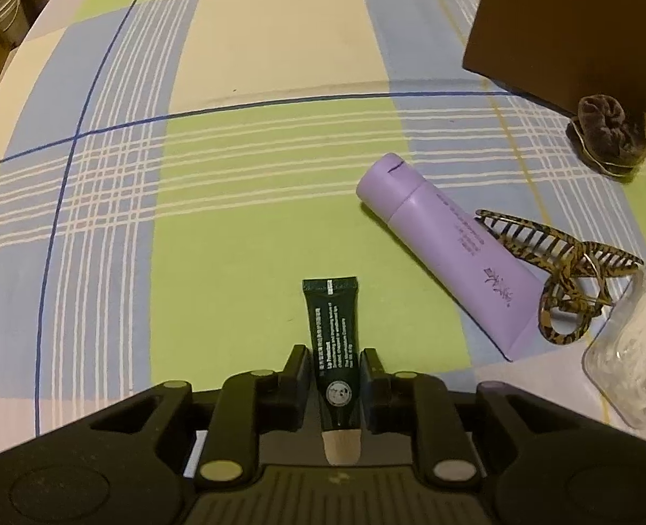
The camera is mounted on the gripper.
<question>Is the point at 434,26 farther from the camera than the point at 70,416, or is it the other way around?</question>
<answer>The point at 434,26.</answer>
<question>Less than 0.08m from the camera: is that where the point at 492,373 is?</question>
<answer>No.</answer>
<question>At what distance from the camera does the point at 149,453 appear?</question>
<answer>0.061m.</answer>
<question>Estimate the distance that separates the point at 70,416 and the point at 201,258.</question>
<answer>0.105m.</answer>
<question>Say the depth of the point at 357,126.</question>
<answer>0.216m.</answer>
